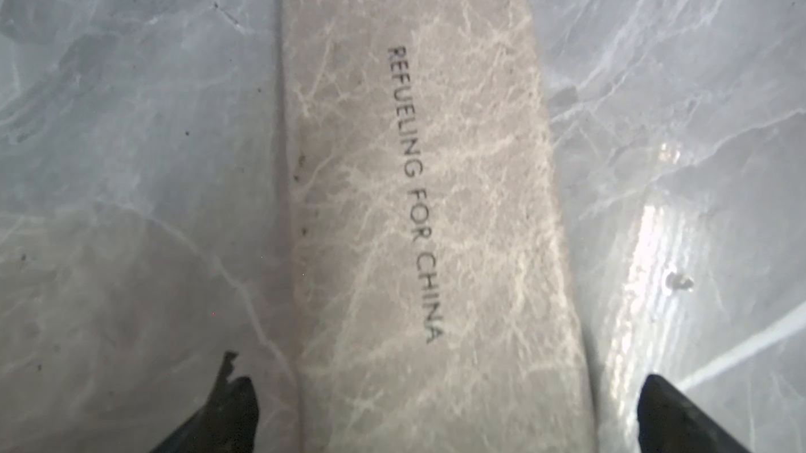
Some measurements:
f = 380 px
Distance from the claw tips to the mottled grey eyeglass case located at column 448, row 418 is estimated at 0.8 cm.
